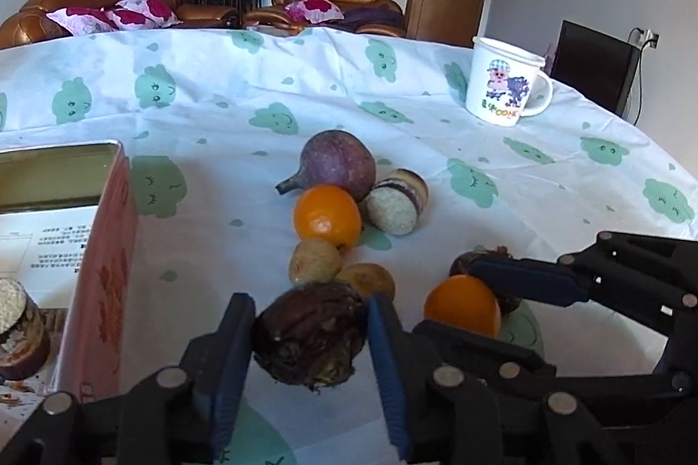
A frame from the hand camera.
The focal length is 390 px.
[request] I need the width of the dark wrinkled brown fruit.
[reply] 1.3 in
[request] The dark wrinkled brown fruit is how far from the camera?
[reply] 4.1 in
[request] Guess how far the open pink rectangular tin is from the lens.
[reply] 5.8 in
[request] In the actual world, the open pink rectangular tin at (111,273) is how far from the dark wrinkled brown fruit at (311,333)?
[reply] 3.7 in
